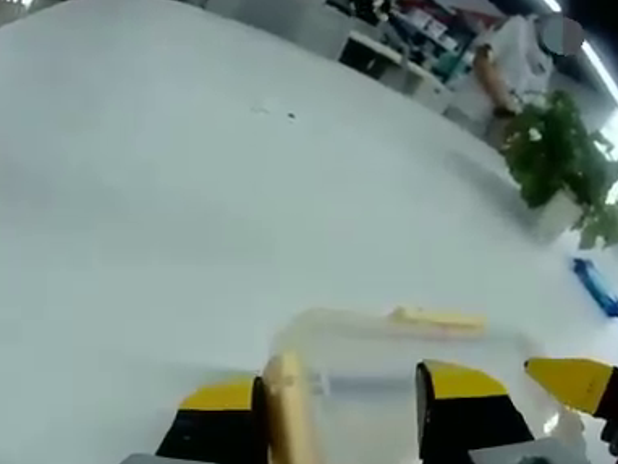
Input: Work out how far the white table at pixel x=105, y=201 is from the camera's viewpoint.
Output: about 20.6 centimeters
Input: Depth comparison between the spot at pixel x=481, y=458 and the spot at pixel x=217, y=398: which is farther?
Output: the spot at pixel x=217, y=398
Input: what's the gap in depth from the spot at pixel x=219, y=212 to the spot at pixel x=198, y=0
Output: about 314.6 centimeters
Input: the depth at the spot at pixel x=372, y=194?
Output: about 39.1 centimeters
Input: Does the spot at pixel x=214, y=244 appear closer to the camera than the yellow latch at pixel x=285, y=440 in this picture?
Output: no
